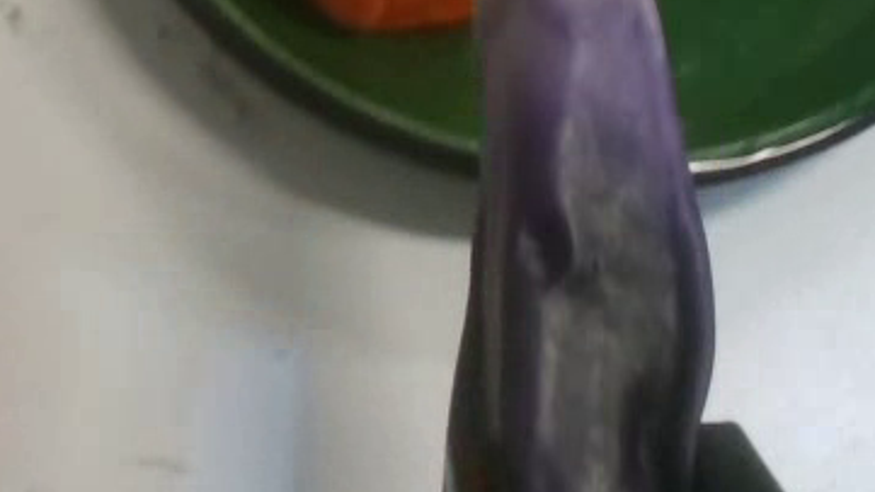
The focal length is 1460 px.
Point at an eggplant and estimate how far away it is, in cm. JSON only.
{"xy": [587, 333], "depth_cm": 16.5}
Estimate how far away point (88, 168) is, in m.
0.32
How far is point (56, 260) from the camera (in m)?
0.31
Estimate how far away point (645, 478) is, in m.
0.16
